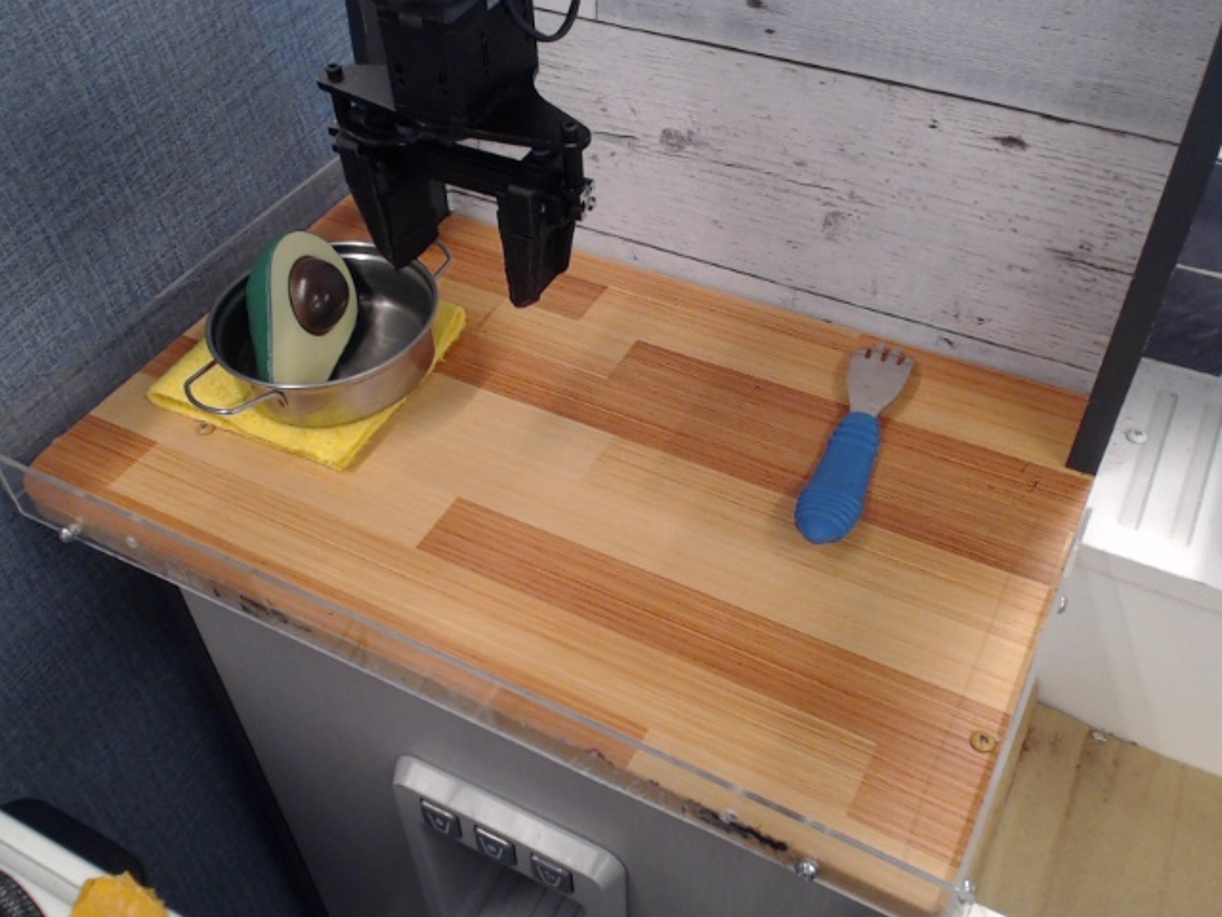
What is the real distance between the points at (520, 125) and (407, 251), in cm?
8.2
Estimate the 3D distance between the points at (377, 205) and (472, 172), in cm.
4.1
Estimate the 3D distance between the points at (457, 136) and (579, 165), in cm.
4.0
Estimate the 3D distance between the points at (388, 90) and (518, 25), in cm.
4.9
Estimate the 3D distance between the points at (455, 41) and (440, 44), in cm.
0.5
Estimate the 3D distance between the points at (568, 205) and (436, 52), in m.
0.061
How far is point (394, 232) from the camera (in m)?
0.414
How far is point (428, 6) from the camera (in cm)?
33.1
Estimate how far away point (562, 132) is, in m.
0.360
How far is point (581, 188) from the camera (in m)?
0.370
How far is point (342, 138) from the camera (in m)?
0.393
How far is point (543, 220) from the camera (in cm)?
37.4
